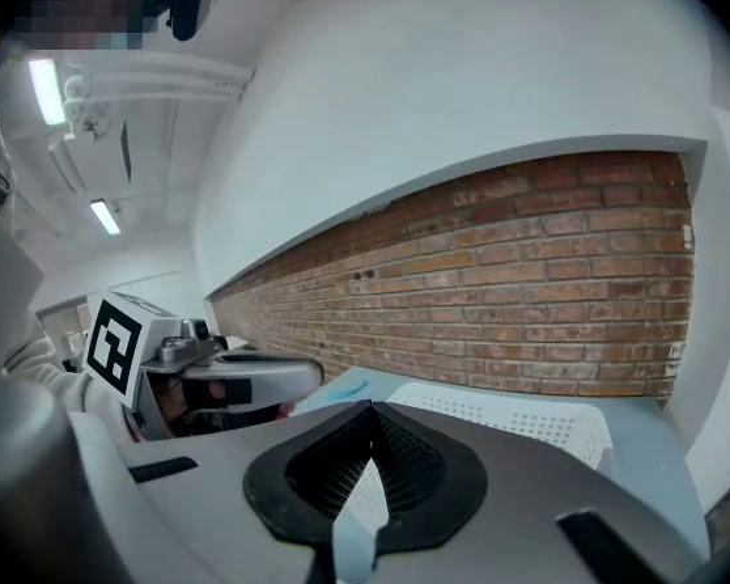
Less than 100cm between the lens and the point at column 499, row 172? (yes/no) yes
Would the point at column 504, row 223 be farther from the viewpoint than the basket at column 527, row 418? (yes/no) yes
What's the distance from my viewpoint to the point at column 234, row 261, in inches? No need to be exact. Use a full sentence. Seen from the camera, the point at column 234, row 261 lies at a depth of 55in.
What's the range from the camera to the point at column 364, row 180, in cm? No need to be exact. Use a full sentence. The distance between the lens and the point at column 364, row 180 is 54cm.
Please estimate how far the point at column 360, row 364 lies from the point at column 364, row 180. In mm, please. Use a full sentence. The segment joining the point at column 360, row 364 and the point at column 364, row 180 has a length of 784mm.
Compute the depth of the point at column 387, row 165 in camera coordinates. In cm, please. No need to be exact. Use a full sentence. From the viewpoint of this photo, the point at column 387, row 165 is 49cm away.
